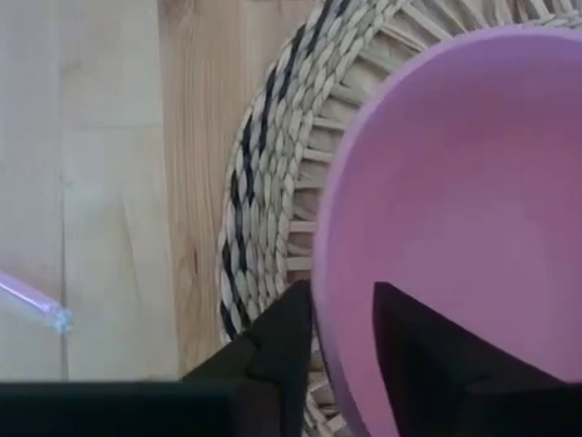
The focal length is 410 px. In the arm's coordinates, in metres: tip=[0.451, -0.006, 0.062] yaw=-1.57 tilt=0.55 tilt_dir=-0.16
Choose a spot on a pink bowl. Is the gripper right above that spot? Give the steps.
Pink bowl: at (513, 205)
Going straight down, the gripper lands at: (334, 298)
Offset right in the picture ~ 0.068 m
Offset up in the picture ~ 0.034 m
Picture right, in the arm's axes = (cos(yaw), sin(yaw)) = (cos(-1.57), sin(-1.57)) = (0.001, -1.000)
Picture up, in the arm's axes = (-sin(yaw), cos(yaw)) = (1.000, 0.001)
Move = offset right * picture right + offset up * picture up = 0.068 * (0.001, -1.000) + 0.034 * (1.000, 0.001) = (0.034, -0.068) m
Target = tip + move = (0.451, -0.006) + (0.034, -0.068) = (0.485, -0.074) m
Distance to move = sqrt(0.034**2 + (-0.068)**2) = 0.076 m
Lined up (within 0.02 m)? 0.076 >= 0.02, so no
